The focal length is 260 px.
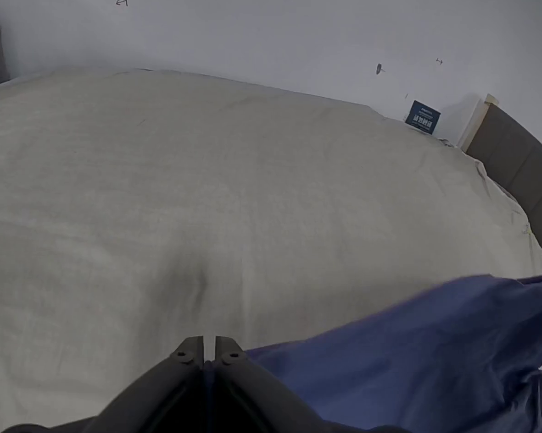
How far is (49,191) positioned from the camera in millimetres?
267

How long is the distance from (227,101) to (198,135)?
21.8cm

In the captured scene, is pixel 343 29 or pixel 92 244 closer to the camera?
pixel 92 244

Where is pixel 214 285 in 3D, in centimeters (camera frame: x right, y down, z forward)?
(-5.7, 7.1, 25.7)

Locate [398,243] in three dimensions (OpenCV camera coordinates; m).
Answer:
(0.208, 0.042, 0.397)

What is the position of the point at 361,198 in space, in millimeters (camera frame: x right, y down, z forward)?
(163, -32, 453)

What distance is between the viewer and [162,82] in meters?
0.65

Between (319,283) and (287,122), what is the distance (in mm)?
431

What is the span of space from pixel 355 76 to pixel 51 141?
1.02 metres

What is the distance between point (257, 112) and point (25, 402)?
0.67 m

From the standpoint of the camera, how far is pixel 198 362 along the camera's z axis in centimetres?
8.3

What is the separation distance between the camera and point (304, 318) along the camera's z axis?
26.3 cm

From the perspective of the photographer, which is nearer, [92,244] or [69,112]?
[92,244]

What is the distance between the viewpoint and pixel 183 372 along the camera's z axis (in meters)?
0.07

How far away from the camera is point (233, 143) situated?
46.0cm

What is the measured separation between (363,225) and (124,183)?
0.36 m

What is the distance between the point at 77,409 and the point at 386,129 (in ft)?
3.24

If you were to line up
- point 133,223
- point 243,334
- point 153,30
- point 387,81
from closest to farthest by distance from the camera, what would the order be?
point 243,334 < point 133,223 < point 153,30 < point 387,81

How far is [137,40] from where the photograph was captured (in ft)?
2.38

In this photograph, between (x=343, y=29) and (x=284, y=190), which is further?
(x=343, y=29)

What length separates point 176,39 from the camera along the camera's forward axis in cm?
75.3

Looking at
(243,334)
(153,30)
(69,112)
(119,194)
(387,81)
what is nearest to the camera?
(243,334)

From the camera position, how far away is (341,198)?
432mm
